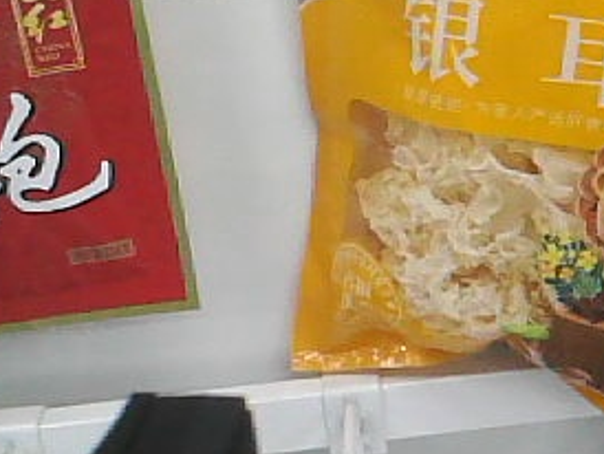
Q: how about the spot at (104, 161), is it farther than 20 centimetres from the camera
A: Yes.
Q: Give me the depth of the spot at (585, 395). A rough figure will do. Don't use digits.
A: Forty-five centimetres.
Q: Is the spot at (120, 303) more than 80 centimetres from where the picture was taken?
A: No.
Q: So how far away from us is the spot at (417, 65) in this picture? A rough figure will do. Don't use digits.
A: Forty centimetres.
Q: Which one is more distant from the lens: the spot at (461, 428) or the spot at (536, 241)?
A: The spot at (461, 428).
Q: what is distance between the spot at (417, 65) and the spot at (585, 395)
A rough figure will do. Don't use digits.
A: Sixteen centimetres.
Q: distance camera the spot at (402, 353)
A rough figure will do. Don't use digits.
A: Forty-eight centimetres.
